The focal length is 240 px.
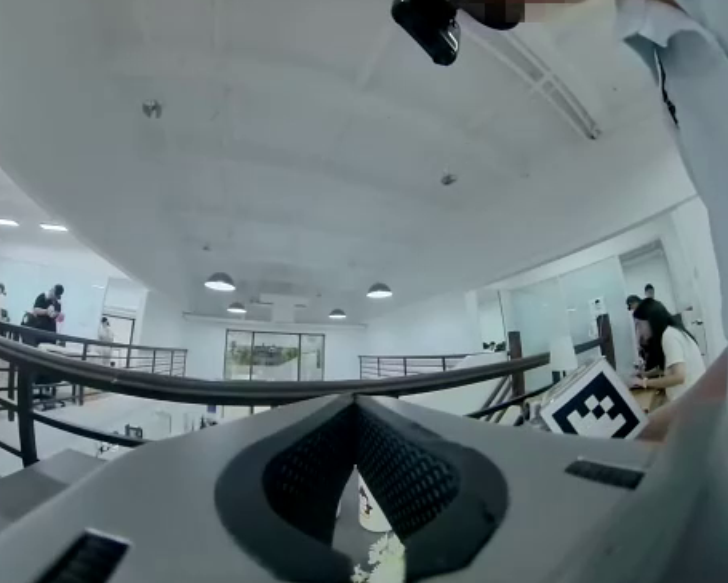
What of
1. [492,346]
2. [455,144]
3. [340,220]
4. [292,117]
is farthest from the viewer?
[492,346]

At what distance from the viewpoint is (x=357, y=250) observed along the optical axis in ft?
18.902

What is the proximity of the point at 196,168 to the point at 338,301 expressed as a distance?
547.5 cm

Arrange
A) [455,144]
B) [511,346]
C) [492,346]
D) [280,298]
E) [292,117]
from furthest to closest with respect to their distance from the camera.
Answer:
1. [280,298]
2. [492,346]
3. [511,346]
4. [455,144]
5. [292,117]

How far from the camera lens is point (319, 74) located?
6.302 ft

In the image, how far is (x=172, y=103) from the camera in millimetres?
1877

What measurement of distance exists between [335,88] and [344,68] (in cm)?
26.8

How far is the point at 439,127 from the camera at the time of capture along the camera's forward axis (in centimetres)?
261.8

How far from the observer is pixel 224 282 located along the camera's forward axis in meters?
3.757

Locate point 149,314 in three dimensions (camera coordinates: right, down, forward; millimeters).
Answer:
(-4802, 604, 4381)

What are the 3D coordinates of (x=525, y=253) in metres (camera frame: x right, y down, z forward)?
(2.584, -0.568, 3.427)

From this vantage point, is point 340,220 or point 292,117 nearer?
point 292,117

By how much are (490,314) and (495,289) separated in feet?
2.266

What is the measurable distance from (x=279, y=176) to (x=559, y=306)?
6.096m

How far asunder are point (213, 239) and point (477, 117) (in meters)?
5.415

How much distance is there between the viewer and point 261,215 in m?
4.261

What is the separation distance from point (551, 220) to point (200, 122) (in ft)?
16.488

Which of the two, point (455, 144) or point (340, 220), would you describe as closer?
point (455, 144)

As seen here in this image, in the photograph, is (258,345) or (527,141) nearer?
(527,141)

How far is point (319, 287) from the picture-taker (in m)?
7.711

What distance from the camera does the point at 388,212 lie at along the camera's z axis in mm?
4415

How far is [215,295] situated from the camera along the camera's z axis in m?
6.529

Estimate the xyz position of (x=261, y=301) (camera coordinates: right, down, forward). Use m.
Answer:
(-2.945, 0.325, 6.661)
